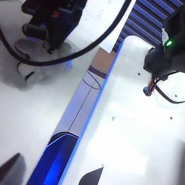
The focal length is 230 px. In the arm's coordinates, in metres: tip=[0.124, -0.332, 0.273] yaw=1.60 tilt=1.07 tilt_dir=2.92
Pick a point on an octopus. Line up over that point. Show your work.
Octopus: at (41, 68)
Where the gripper would land: (33, 180)
Gap right in the image ≈ -0.023 m (measured parallel to the ground, though from here the point appears right of the landing spot)
Gap up in the image ≈ 0.137 m
Image right, in the arm's axes = (cos(yaw), sin(yaw)) = (cos(1.60), sin(1.60)) = (-0.029, 1.000)
Image up, in the arm's axes = (-sin(yaw), cos(yaw)) = (-1.000, -0.029)
Move = gap right × image right + gap up × image up = -0.023 × (-0.029, 1.000) + 0.137 × (-1.000, -0.029) = (-0.136, -0.027) m
Goal = tip + move = (0.124, -0.332) + (-0.136, -0.027) = (-0.012, -0.359) m
Length of the move = √((-0.136)² + (-0.027)²) = 0.139 m
Already lined up (within 0.02 m)? 0.139 ≥ 0.02, so no
